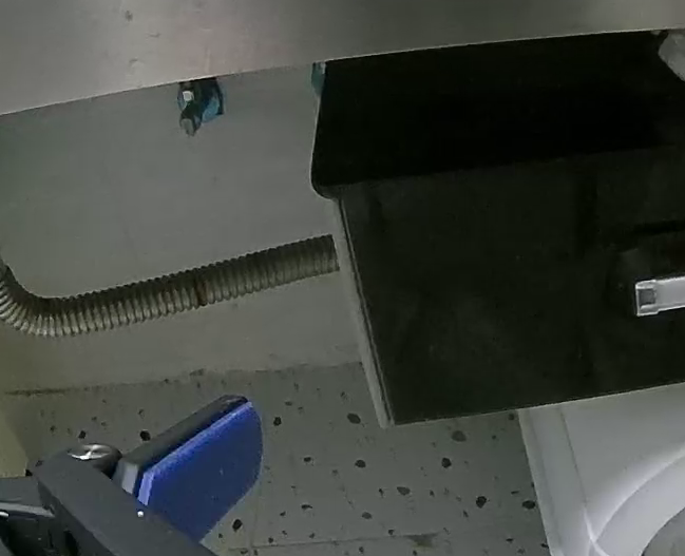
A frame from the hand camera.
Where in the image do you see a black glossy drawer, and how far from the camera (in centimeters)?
(674, 265), 45.4 cm
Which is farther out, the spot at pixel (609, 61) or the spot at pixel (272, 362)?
spot at pixel (272, 362)
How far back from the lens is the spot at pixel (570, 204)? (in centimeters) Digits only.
43.0
